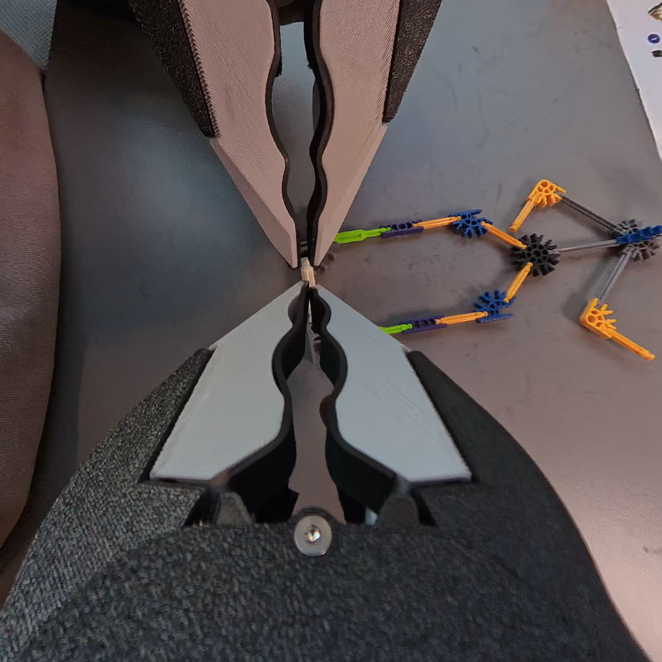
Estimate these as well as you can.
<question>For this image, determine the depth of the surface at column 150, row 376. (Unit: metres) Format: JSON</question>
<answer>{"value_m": 0.163}</answer>
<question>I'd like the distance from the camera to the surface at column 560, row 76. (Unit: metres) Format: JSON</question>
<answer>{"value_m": 0.200}</answer>
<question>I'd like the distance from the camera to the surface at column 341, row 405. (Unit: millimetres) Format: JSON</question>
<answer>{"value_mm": 80}</answer>
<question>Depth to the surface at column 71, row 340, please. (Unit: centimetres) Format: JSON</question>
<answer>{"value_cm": 16.4}</answer>
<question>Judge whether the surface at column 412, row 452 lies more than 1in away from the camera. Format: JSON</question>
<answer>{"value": true}</answer>
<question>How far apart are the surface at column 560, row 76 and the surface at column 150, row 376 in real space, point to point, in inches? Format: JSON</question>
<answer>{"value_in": 11.3}</answer>
